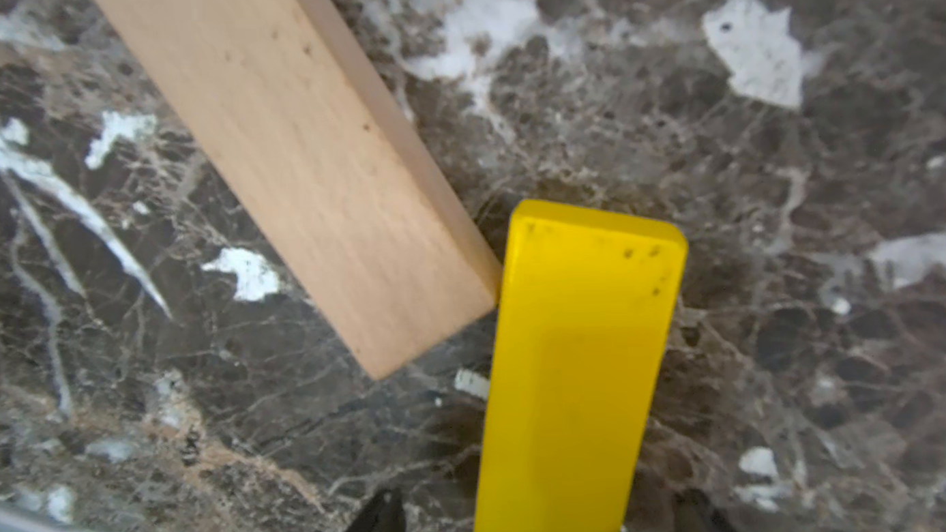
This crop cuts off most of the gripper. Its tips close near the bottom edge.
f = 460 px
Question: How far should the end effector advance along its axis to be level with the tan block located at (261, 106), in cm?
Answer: 1.7cm

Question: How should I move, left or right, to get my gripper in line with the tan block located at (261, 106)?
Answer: left

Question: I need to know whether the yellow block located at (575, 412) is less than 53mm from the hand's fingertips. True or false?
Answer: true

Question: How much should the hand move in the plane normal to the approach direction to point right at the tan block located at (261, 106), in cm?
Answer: 4.7cm to the left and 7.4cm up

